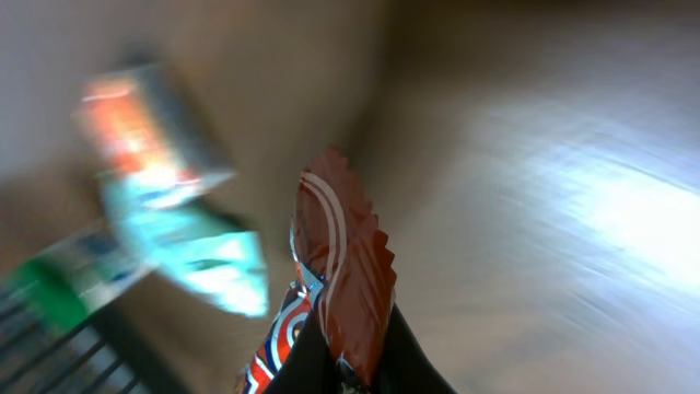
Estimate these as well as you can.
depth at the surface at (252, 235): 22.2cm
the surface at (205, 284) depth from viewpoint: 23.9cm
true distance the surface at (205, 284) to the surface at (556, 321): 20.5cm
